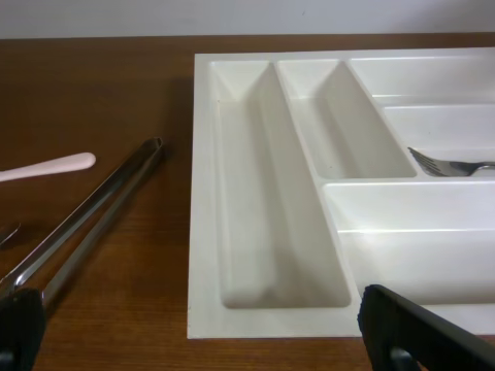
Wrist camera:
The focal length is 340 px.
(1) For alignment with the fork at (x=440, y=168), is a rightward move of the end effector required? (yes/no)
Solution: yes
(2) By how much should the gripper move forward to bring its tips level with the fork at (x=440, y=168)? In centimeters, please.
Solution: 22.8 centimeters
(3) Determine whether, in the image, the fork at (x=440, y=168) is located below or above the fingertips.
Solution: above
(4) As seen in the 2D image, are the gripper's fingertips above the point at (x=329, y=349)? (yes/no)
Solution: yes
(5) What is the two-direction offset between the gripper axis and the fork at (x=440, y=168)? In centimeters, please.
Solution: 23.1 centimeters right; 5.5 centimeters down
